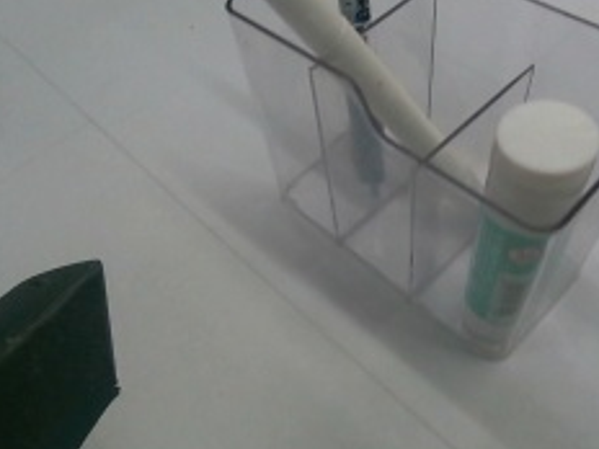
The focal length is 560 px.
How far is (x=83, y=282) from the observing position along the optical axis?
0.274ft

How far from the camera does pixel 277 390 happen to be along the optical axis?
213 millimetres

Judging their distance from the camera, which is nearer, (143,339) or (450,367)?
(450,367)

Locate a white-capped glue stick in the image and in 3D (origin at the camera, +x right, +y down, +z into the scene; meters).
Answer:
(530, 218), at (0.062, -0.002, 0.147)

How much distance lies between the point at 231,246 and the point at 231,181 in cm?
3.9

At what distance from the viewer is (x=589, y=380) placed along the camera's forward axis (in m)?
0.197

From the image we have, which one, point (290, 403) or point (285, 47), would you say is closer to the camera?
point (285, 47)

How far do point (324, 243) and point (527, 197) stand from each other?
0.391 ft

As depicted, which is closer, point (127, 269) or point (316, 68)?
point (316, 68)

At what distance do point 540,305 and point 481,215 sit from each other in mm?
65

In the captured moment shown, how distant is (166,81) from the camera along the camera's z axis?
33.2cm

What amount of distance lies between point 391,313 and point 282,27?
11.7cm

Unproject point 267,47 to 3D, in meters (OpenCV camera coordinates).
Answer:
(-0.010, -0.056, 0.182)

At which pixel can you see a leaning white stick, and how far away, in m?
(357, 63), 0.161 m

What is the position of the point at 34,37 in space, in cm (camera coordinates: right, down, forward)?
(-17.2, -12.2, 37.7)

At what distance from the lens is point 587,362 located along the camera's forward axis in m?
0.201

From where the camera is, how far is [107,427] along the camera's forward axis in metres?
0.215

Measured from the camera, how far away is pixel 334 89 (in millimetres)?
165

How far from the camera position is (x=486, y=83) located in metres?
0.200
